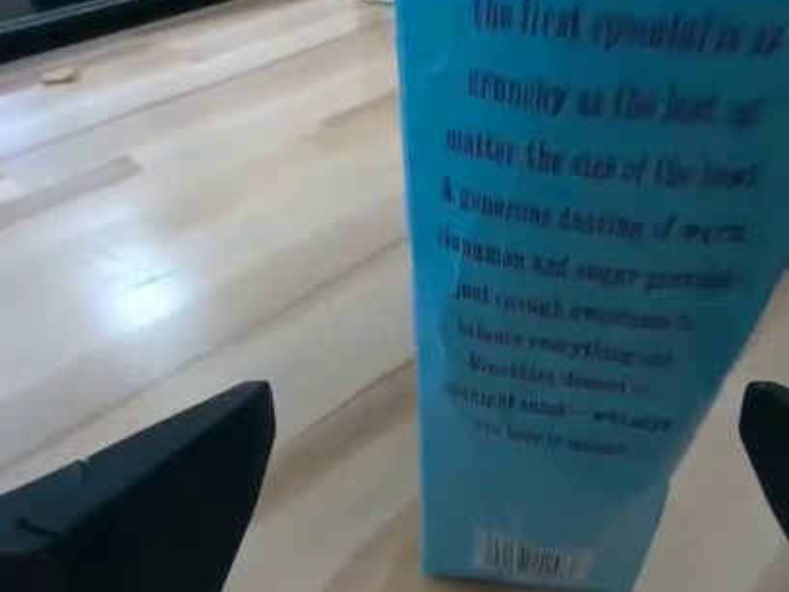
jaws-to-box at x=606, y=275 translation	right 0.011 m, then up 0.028 m, then back 0.012 m
